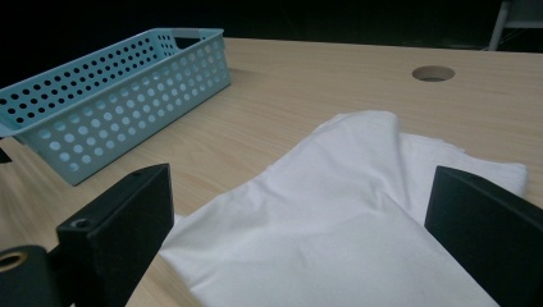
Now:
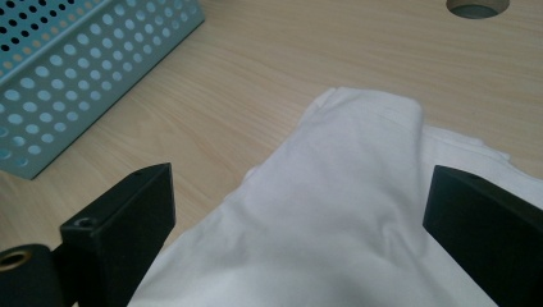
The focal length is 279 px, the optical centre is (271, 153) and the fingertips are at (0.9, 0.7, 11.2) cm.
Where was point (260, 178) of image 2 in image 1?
[279, 166]
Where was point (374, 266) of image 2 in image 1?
[370, 216]
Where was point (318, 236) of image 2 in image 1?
[326, 198]
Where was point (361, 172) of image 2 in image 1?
[356, 156]
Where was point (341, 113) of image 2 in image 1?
[340, 123]
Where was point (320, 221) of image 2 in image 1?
[327, 190]
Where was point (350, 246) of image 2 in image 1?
[350, 204]
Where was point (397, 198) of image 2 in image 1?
[385, 173]
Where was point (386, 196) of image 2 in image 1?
[376, 171]
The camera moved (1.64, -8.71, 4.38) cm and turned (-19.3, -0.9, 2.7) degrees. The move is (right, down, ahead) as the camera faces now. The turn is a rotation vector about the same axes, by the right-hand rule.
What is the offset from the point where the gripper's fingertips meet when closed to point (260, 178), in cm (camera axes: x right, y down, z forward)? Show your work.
In image 1: (279, 166)
Lens distortion: small
Without the rotation = (279, 166) rotated by (19.3, 0.9, -2.7) degrees = (282, 69)
Shift in y = 69 − 178 = -109 px
Pixels from centre = 69 − 153 = -84 px
Depth = (focal length × move down − pixels from centre × move ahead) ÷ shift = (279 × (-8.71) − (-84) × 4.38) ÷ (-109) = (-2430.09 − (-367.92)) ÷ (-109) = -2062.17 ÷ (-109) = 18.9 cm
Right of the camera = (x − centre x) × depth ÷ focal length = (260 − 271) × 18.9 ÷ 279 = -0.7 cm
Down from the camera = (y − centre y) × depth ÷ focal length = (178 − 153) × 18.9 ÷ 279 = 1.7 cm
From the fingertips = (right, down, depth) − fingertips = (-0.7, 1.7, 18.9) − (0.9, 0.7, 11.2) = (-1.6, 1.0, 7.7) cm
Would the fingertips close on that exact spot? no
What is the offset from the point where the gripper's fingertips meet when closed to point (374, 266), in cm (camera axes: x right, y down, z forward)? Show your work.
In image 1: (370, 216)
Lens distortion: small
Without the rotation = (370, 216) rotated by (19.3, 0.9, -2.7) degrees = (374, 116)
Shift in y = 116 − 266 = -150 px
Pixels from centre = 116 − 153 = -37 px
Depth = (focal length × move down − pixels from centre × move ahead) ÷ shift = (279 × (-8.71) − (-37) × 4.38) ÷ (-150) = (-2430.09 − (-162.06)) ÷ (-150) = -2268.03 ÷ (-150) = 15.1 cm
Right of the camera = (x − centre x) × depth ÷ focal length = (374 − 271) × 15.1 ÷ 279 = 5.6 cm
Down from the camera = (y − centre y) × depth ÷ focal length = (266 − 153) × 15.1 ÷ 279 = 6.1 cm
From the fingertips = (right, down, depth) − fingertips = (5.6, 6.1, 15.1) − (0.9, 0.7, 11.2) = (4.7, 5.4, 3.9) cm
Would the fingertips close on that exact spot? no
